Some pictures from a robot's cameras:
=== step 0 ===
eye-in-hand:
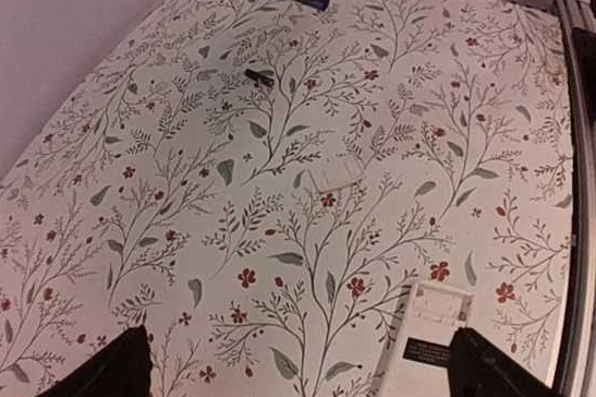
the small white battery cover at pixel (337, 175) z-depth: 366 millimeters
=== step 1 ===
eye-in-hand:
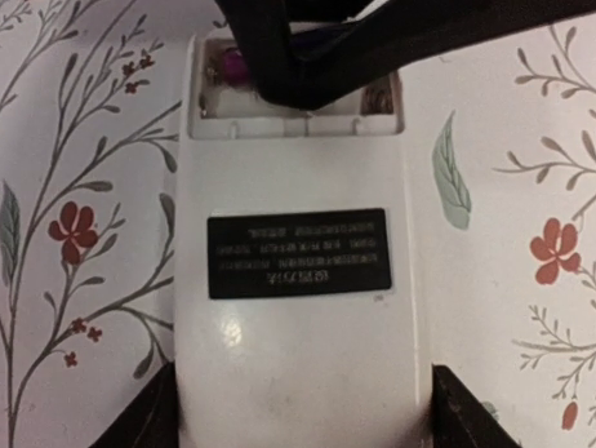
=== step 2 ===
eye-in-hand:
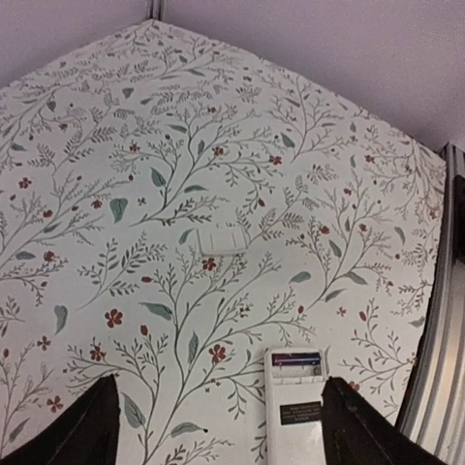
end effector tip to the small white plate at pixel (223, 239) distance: 247 millimeters
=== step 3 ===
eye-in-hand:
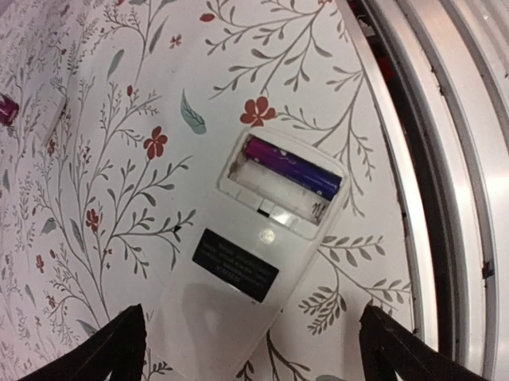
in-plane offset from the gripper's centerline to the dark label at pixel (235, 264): left 8 millimeters and up 9 millimeters
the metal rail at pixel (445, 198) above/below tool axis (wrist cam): up 37 millimeters
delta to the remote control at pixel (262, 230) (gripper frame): right 4 millimeters, up 23 millimeters and forward 30 millimeters
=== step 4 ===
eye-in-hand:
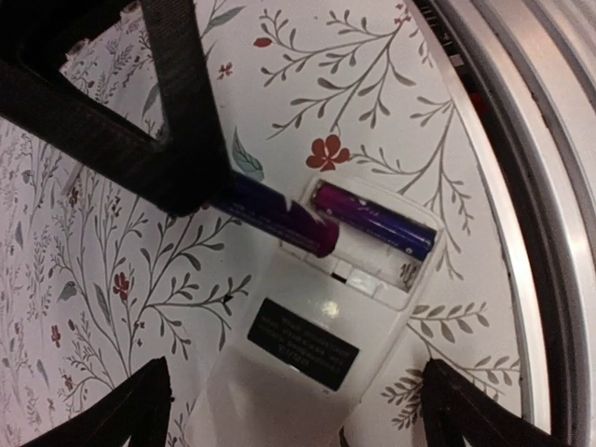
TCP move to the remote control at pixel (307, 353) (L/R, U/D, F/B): right 4 millimeters, up 4 millimeters and forward 8 millimeters
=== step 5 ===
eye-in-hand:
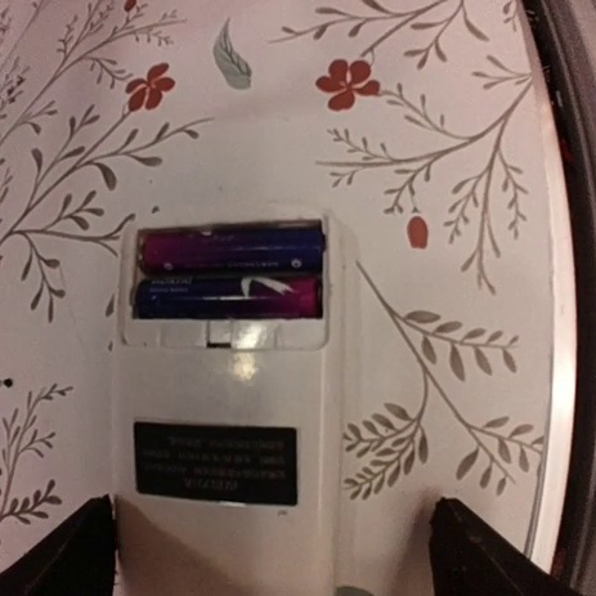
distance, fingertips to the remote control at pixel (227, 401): 33 millimeters
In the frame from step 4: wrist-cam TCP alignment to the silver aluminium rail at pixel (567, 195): right 104 millimeters and up 56 millimeters
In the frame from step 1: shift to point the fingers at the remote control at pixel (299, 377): left 1 millimeter and up 16 millimeters
